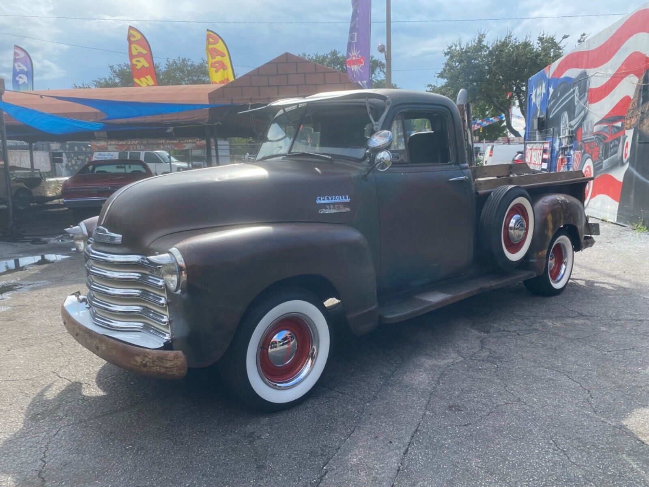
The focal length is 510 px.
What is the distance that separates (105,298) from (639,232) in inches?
402

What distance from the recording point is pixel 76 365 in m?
4.12

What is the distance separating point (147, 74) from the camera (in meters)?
26.5

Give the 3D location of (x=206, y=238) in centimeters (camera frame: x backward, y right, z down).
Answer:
(-296, -68, -3)

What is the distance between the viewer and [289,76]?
10820 mm

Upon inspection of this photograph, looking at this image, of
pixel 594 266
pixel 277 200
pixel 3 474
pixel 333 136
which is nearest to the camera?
pixel 3 474

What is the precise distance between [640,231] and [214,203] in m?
9.78

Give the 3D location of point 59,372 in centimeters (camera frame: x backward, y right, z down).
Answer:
(-398, -205, 100)

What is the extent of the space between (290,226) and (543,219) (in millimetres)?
3076

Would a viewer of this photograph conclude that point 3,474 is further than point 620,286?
No

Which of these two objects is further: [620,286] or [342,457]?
[620,286]

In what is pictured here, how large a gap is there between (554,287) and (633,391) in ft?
7.82

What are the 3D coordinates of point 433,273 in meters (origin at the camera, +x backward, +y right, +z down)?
(-4.48, 0.95, 0.26)

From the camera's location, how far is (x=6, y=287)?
6777 mm

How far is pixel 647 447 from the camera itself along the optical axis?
2.87m

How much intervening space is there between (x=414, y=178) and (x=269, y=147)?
139 cm

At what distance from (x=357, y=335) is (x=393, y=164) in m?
1.44

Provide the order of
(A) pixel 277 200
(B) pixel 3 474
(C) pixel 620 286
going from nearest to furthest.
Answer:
(B) pixel 3 474
(A) pixel 277 200
(C) pixel 620 286

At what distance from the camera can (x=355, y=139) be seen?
425 centimetres

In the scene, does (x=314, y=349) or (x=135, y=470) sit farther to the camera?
(x=314, y=349)

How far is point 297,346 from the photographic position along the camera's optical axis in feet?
11.3

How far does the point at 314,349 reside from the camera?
3496 mm

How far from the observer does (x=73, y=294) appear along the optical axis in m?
3.94
